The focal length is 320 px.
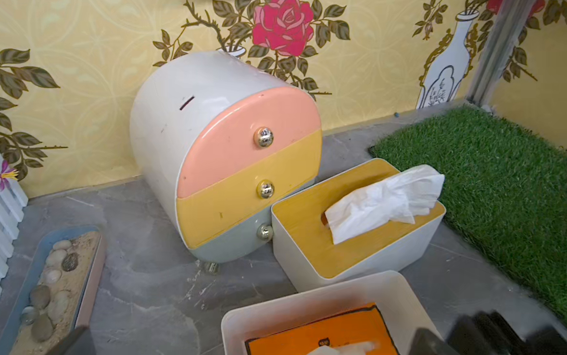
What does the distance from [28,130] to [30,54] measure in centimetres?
12.9

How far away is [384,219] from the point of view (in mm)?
414

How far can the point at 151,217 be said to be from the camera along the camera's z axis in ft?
1.80

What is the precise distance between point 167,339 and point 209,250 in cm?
12.0

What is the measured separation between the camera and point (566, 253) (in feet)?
1.72

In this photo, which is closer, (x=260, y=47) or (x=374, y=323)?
(x=374, y=323)

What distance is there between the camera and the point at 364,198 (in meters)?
0.40

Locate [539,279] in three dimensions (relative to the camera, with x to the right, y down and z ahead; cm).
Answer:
(34.3, 12.9, 49.0)

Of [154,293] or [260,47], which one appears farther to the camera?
[260,47]

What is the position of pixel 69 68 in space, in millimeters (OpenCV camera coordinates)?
(-349, -166, 479)

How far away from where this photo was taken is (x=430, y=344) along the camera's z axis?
90 mm

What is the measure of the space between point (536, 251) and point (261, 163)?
0.43 meters

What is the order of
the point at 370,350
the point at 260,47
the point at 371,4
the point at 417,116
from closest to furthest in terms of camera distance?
the point at 370,350, the point at 260,47, the point at 371,4, the point at 417,116

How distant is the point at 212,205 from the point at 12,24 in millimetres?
392

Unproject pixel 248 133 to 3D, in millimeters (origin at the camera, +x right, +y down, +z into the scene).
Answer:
(-41, -47, 359)

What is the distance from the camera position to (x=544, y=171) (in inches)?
25.67

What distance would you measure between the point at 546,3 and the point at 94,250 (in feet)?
3.24

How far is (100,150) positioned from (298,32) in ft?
1.44

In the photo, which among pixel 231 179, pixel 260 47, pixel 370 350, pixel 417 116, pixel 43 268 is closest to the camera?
pixel 370 350

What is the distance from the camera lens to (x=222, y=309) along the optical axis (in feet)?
1.45

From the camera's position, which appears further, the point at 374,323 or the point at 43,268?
the point at 43,268

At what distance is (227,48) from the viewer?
0.58 m

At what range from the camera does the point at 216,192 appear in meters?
0.37
